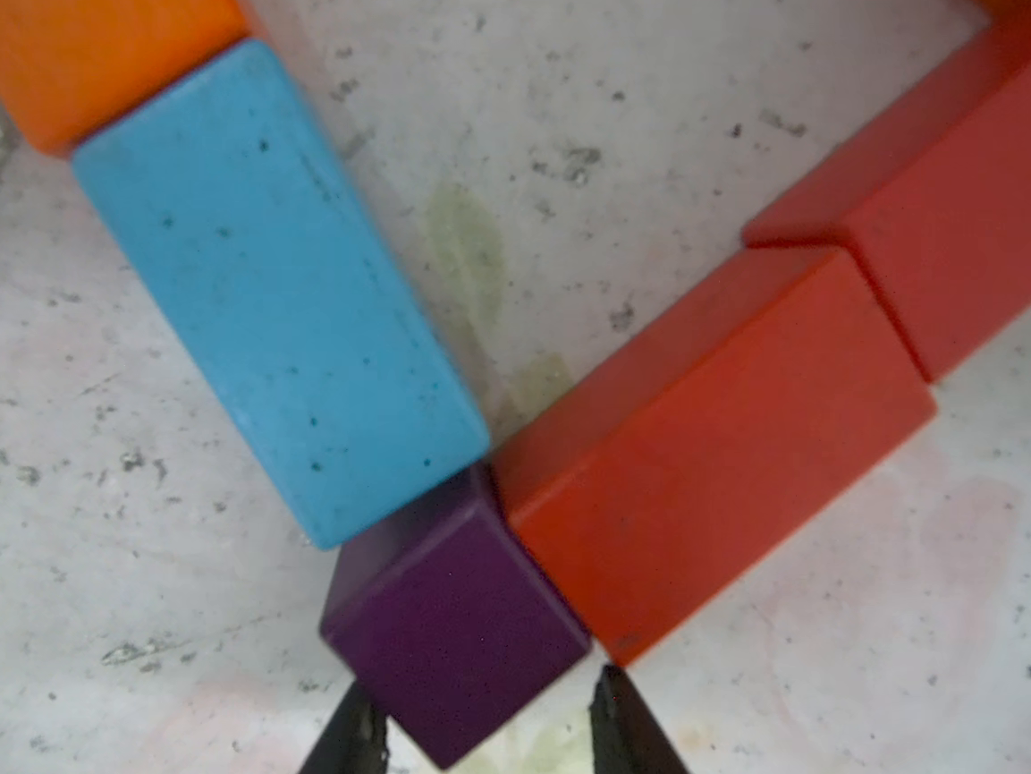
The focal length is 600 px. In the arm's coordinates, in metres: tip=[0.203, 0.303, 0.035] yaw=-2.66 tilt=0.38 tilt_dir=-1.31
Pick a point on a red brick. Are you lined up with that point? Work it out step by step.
Red brick: at (720, 442)
Going straight down, the gripper lands at: (487, 708)
Error right in the image ≈ 0.032 m
Error up in the image ≈ 0.041 m
Image right, in the arm's axes = (cos(yaw), sin(yaw)) = (cos(-2.66), sin(-2.66)) = (-0.886, -0.463)
Image up, in the arm's axes = (-sin(yaw), cos(yaw)) = (0.463, -0.886)
Move = error right × image right + error up × image up = 0.032 × (-0.886, -0.463) + 0.041 × (0.463, -0.886) = (-0.009, -0.051) m
Target = tip + move = (0.203, 0.303) + (-0.009, -0.051) = (0.194, 0.252) m
Distance to move = √((-0.009)² + (-0.051)²) = 0.052 m
Lined up (within 0.02 m)? 0.052 ≥ 0.02, so no
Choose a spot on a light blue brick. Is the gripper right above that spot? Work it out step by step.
Light blue brick: at (274, 281)
Going straight down, the gripper lands at: (487, 708)
Error right in the image ≈ -0.029 m
Error up in the image ≈ 0.061 m
Image right, in the arm's axes = (cos(yaw), sin(yaw)) = (cos(-2.66), sin(-2.66)) = (-0.886, -0.463)
Image up, in the arm's axes = (-sin(yaw), cos(yaw)) = (0.463, -0.886)
Move = error right × image right + error up × image up = -0.029 × (-0.886, -0.463) + 0.061 × (0.463, -0.886) = (0.054, -0.041) m
Target = tip + move = (0.203, 0.303) + (0.054, -0.041) = (0.257, 0.262) m
Distance to move = √(0.054² + (-0.041)²) = 0.068 m
Lined up (within 0.02 m)? 0.068 ≥ 0.02, so no
